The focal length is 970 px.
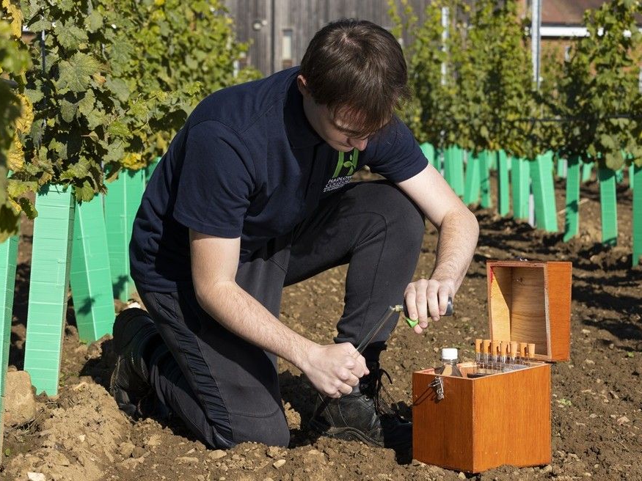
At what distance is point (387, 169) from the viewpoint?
332 cm

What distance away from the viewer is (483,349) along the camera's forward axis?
3.11m

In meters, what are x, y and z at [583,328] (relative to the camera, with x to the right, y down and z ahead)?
(1.42, 0.48, 5.26)

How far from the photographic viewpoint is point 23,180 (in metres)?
3.29

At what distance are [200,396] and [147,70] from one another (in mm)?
4020

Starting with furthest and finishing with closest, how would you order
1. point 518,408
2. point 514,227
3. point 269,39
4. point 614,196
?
1. point 269,39
2. point 514,227
3. point 614,196
4. point 518,408

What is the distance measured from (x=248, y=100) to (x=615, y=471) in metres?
1.59

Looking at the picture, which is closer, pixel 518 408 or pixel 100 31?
pixel 518 408

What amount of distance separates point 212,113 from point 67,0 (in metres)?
1.08

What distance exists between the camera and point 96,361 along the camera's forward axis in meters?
4.18

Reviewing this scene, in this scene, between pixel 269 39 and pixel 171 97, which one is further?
pixel 269 39

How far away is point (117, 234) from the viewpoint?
5206 mm

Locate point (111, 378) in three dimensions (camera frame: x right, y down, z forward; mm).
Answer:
(-782, 517, 3640)

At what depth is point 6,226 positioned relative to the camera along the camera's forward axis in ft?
6.46

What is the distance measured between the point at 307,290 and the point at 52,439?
3318 mm

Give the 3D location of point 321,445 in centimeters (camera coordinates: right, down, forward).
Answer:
(0, 68, 322)

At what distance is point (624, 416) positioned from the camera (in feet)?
11.9

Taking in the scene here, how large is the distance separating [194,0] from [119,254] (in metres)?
4.36

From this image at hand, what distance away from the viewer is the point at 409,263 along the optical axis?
3406mm

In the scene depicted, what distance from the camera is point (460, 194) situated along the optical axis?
13.6 metres

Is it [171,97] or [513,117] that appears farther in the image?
[513,117]

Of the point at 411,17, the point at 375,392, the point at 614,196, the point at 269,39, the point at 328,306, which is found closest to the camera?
the point at 375,392

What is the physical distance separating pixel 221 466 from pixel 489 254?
5524 millimetres
